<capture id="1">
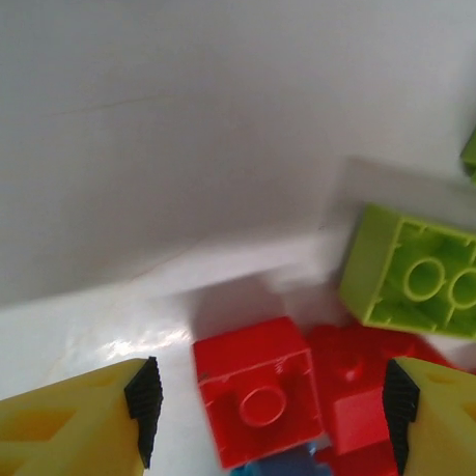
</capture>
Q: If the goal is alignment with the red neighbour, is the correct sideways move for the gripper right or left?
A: right
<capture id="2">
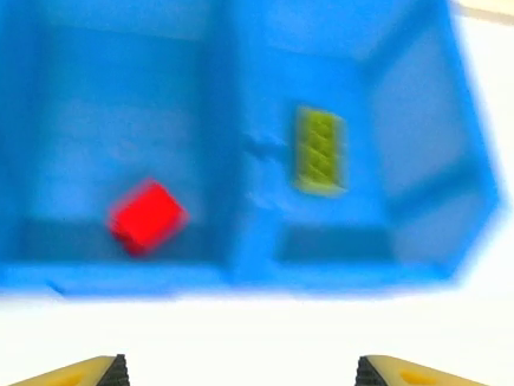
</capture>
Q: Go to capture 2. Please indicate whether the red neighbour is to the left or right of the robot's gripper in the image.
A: left
